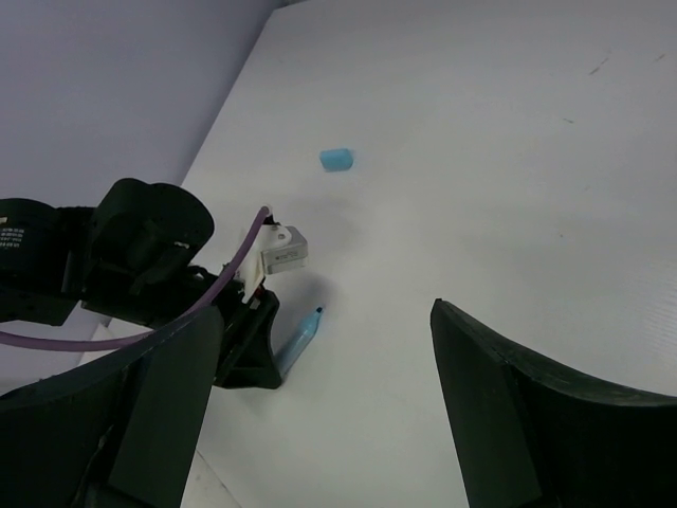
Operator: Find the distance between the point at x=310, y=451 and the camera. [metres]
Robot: 0.387
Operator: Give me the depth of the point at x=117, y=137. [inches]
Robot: 28.1
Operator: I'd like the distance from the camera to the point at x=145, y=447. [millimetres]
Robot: 90
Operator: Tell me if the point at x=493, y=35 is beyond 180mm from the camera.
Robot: yes
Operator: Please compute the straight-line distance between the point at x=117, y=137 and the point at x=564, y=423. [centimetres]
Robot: 80.6
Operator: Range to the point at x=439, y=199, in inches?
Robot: 15.9
